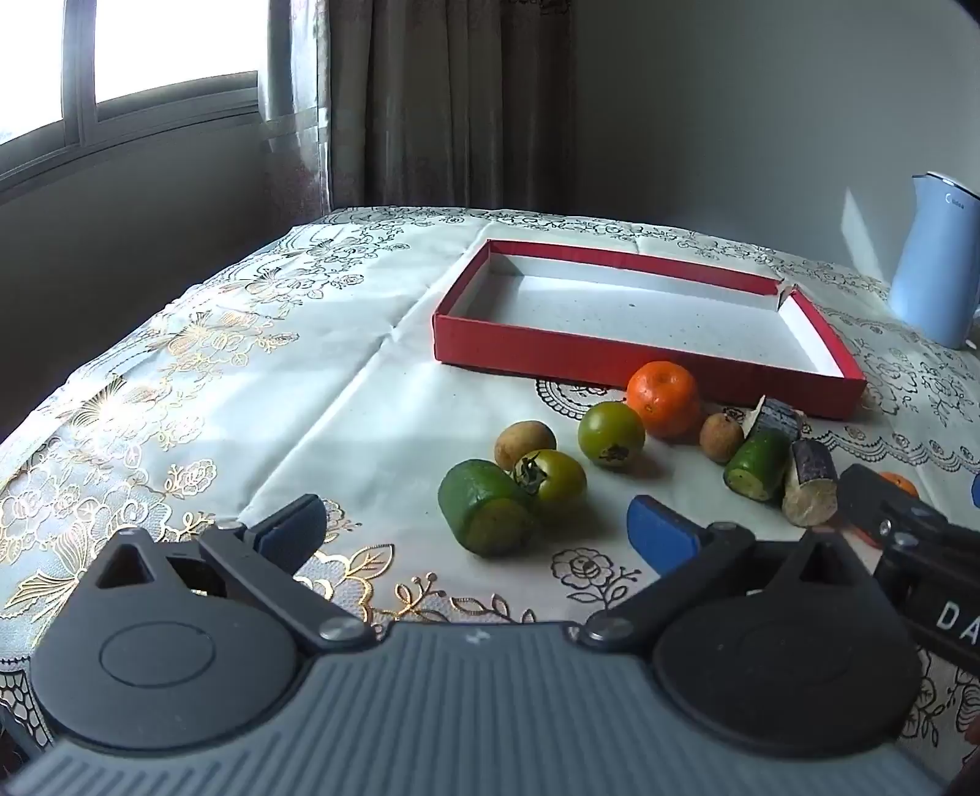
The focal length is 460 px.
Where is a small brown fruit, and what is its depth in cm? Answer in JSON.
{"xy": [723, 438], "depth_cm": 21.7}
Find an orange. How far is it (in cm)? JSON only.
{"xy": [661, 390], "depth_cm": 23.5}
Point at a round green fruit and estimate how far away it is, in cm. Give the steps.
Location: (610, 429)
Endpoints: (588, 457), (634, 411)
Apparent size = sqrt((634 - 588)**2 + (457 - 411)**2) = 65 px
Actual size ~ 3.2 cm
Distance = focal length * actual size / apparent size = 460 * 3.2 / 65 = 22.6 cm
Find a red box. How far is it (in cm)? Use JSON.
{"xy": [549, 310], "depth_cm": 37.0}
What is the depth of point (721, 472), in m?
0.22
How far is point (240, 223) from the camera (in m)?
0.76
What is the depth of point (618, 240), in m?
0.55
